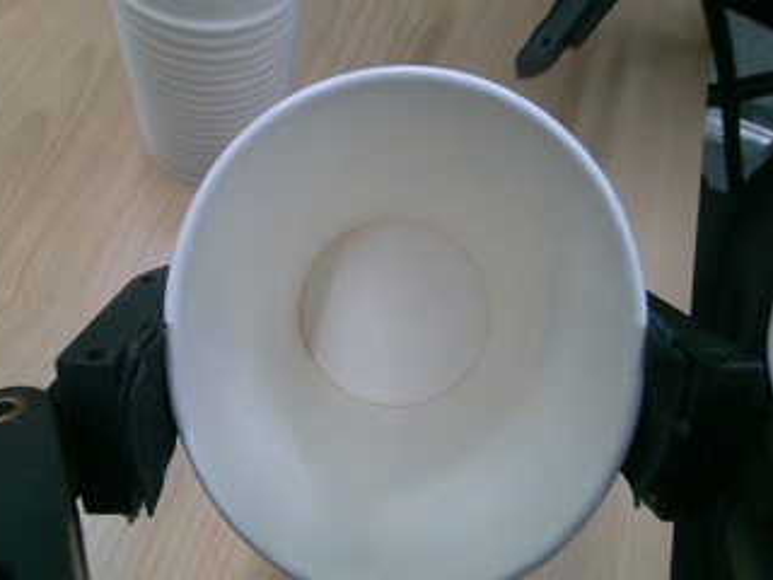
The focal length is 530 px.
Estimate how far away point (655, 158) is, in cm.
31.1
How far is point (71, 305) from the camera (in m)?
0.23
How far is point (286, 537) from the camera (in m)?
0.08
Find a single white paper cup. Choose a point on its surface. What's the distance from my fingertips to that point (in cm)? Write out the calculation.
Where the fingertips would meet: at (365, 324), depth ≈ 11.4 cm
Single white paper cup: at (407, 322), depth ≈ 13.0 cm
Ahead = object depth - fingertip depth = 13.0 - 11.4 = 1.6 cm
Right of the fingertips ≈ 1.2 cm
Down from the fingertips ≈ 0.1 cm
Total distance = √(ahead² + right² + down²) = √(1.6² + 1.2² + 0.1²) = 2.0 cm
